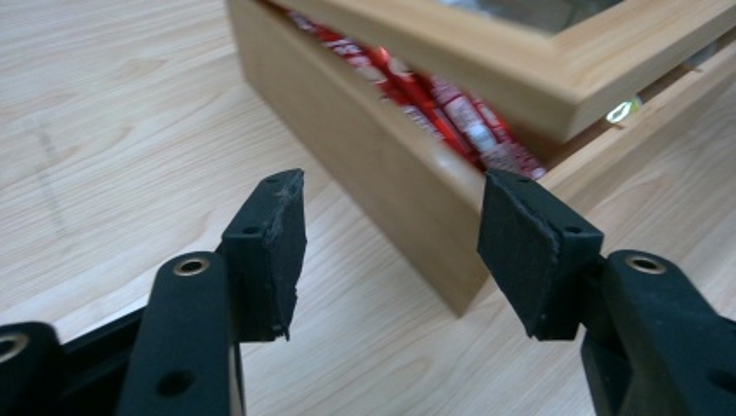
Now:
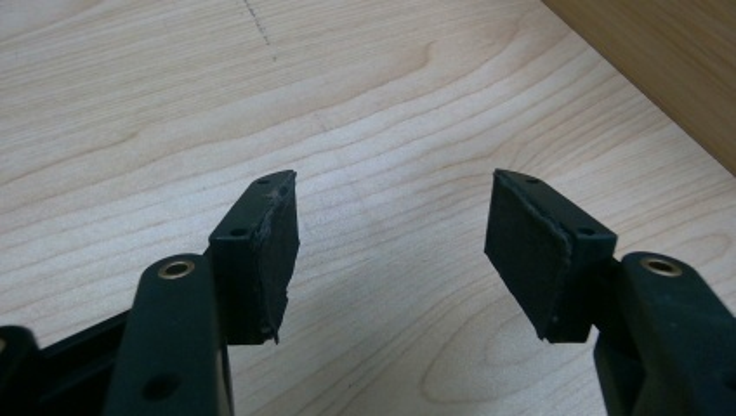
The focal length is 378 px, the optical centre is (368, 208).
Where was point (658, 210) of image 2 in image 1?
[380, 343]
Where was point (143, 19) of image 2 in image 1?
out of view
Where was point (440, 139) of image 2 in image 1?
hidden
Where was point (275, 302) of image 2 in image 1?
on the gripper
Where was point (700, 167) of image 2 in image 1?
[420, 294]
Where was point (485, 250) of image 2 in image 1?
on the gripper
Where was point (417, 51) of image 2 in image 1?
[196, 222]
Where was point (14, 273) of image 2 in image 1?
out of view
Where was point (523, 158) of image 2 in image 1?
hidden
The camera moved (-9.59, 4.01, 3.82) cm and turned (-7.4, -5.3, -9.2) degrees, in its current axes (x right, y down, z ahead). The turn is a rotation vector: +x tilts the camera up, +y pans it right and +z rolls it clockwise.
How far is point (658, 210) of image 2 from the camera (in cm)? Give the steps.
Match in image 1: (380, 343)
Lens distortion: small
Without the rotation = (380, 343) rotated by (7.4, 5.3, 9.2) degrees = (397, 294)
Disparity in x = 397 - 658 = -261 px
Pixels from centre = 397 - 368 = 29 px
Depth = (focal length × move right - pixels from centre × move ahead) / disparity = (378 × (-9.59) - 29 × 3.82) / (-261) = (-3625.02 - 110.78) / (-261) = -3735.8 / (-261) = 14.3 cm
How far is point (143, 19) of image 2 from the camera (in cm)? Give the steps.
Match in image 1: out of view, so can't triangulate
Estimated depth ≈ 17.8 cm
